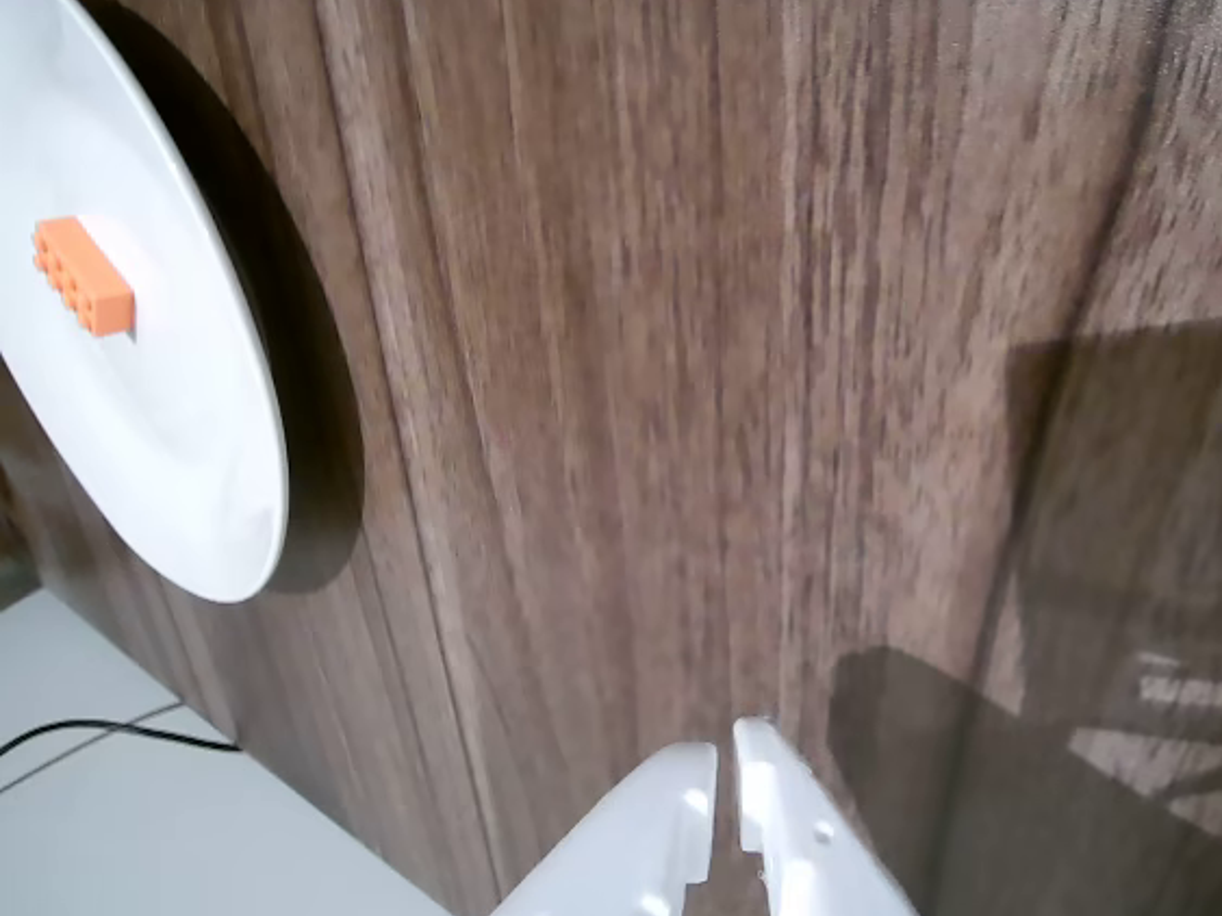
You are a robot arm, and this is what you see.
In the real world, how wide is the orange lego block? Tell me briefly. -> Around 0.016 m across.
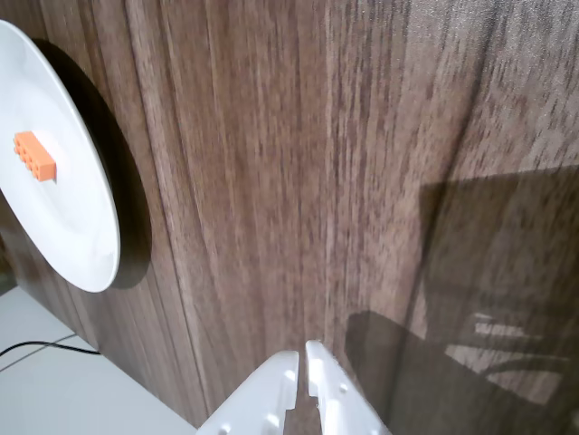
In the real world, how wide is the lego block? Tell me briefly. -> Around 0.017 m across.
